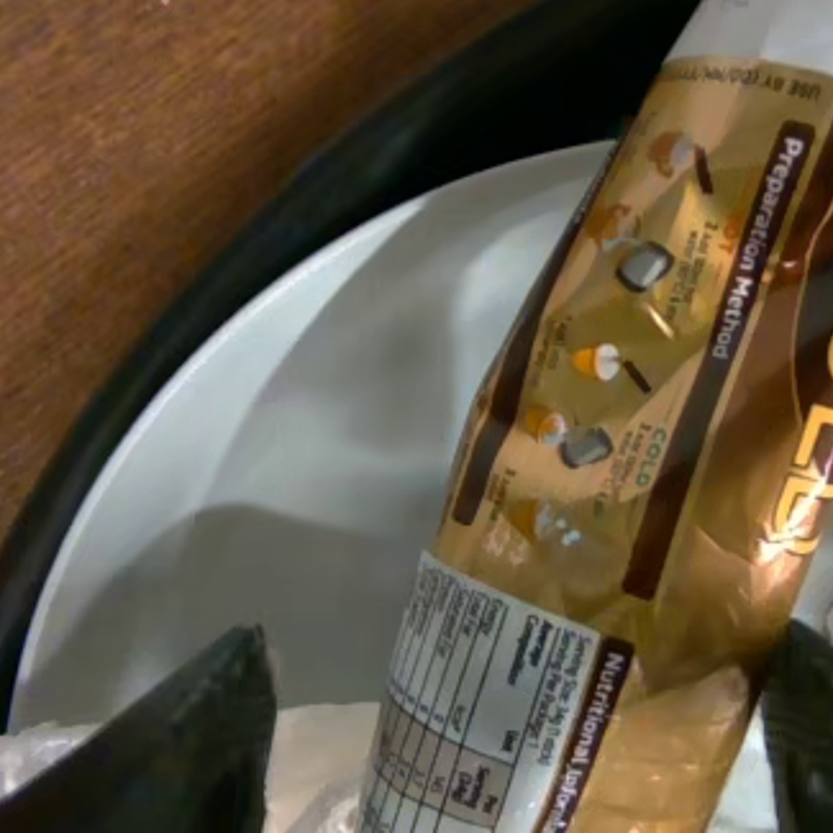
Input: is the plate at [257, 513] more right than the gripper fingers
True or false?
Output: false
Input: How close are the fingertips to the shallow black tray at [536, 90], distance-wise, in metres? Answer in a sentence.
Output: From the fingertips, the distance to the shallow black tray at [536, 90] comes to 0.075m.
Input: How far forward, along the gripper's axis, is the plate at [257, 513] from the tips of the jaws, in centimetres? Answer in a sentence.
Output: The gripper's remaining advance to be level with the plate at [257, 513] is 3.1cm.
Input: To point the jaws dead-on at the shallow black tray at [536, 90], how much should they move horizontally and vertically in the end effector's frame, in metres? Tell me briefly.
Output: It's 0.002m right and 0.057m up.
